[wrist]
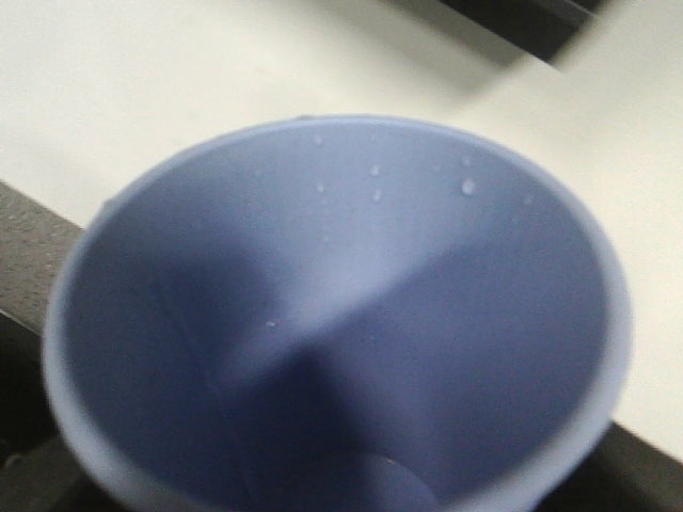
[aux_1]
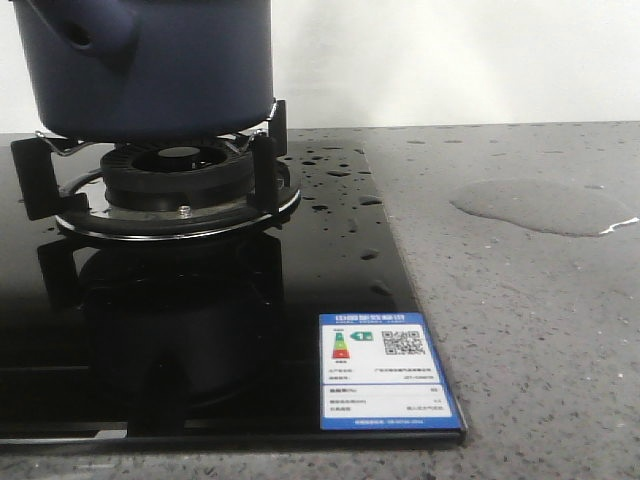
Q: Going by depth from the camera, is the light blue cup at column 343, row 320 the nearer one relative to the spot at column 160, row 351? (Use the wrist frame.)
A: No
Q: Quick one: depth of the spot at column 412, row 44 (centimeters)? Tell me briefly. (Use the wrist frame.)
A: Looks like 30 cm.
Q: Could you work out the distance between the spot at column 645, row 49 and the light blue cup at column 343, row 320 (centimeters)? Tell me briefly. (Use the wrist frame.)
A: That's roughly 23 cm.
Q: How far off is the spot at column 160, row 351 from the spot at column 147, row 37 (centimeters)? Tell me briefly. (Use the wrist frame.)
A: Estimated: 30 cm.
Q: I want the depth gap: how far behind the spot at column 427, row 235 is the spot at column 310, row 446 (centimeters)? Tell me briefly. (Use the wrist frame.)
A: 4 cm, approximately.
